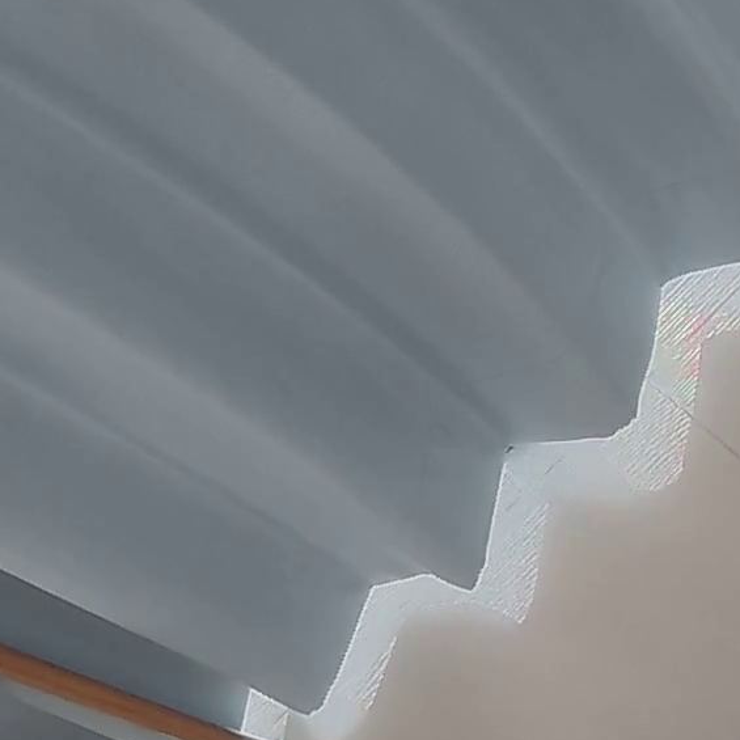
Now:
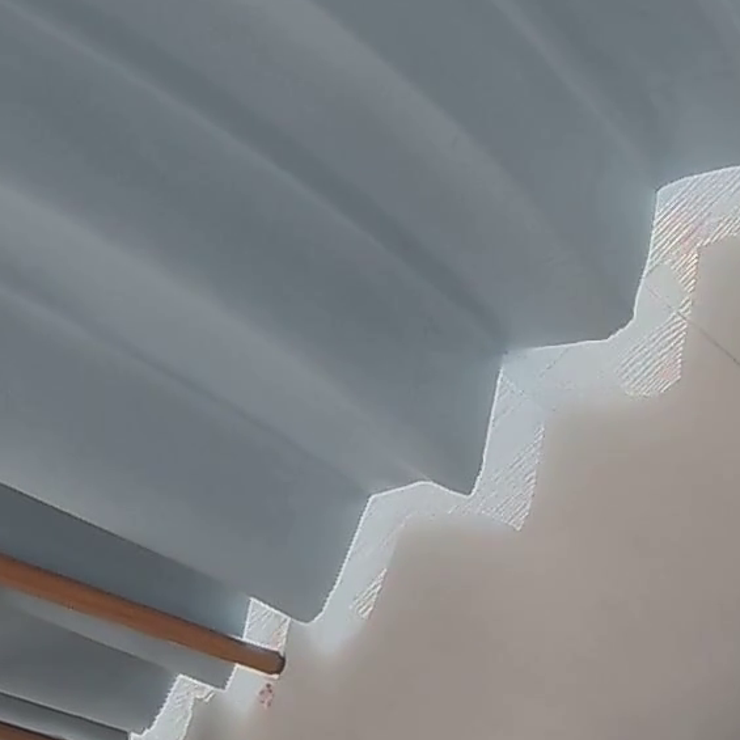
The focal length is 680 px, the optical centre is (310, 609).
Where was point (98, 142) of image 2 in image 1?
[107, 235]
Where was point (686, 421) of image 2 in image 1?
[691, 519]
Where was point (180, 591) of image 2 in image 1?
[177, 682]
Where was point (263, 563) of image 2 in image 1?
[262, 655]
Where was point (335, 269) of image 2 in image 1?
[341, 365]
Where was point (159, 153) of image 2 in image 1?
[166, 248]
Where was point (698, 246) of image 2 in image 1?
[702, 342]
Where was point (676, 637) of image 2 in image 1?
out of view
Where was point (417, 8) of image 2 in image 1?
[425, 107]
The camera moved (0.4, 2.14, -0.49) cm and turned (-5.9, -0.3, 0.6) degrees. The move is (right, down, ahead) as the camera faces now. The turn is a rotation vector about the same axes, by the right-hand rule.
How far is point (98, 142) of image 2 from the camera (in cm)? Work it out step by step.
Match in image 1: (107, 235)
Lens distortion: too large to triangulate
Depth: about 36.8 cm
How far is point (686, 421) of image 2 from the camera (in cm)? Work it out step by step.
Match in image 1: (691, 519)
Lens distortion: too large to triangulate
Depth: about 42.0 cm
